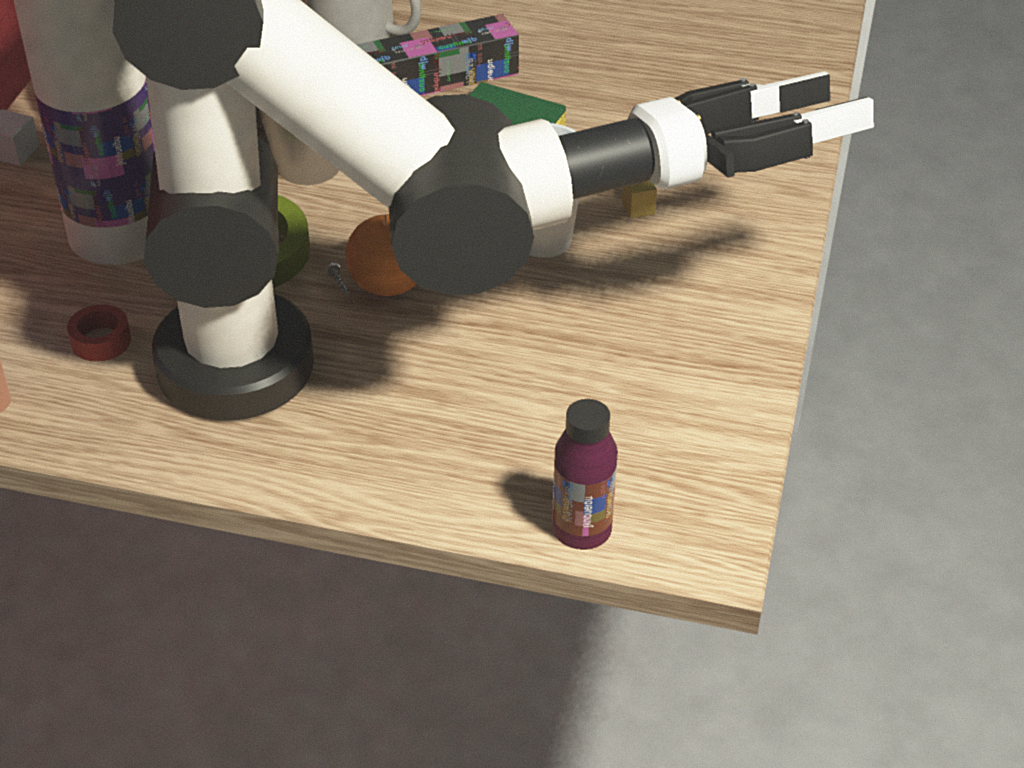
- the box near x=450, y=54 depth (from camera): 1.58 m
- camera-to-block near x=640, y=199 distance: 1.45 m
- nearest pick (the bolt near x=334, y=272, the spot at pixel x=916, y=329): the bolt near x=334, y=272
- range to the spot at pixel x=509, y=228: 1.10 m
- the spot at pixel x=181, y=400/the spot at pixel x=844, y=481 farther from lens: the spot at pixel x=844, y=481
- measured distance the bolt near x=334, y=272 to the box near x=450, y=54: 0.29 m
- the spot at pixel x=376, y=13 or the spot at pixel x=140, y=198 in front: the spot at pixel x=140, y=198
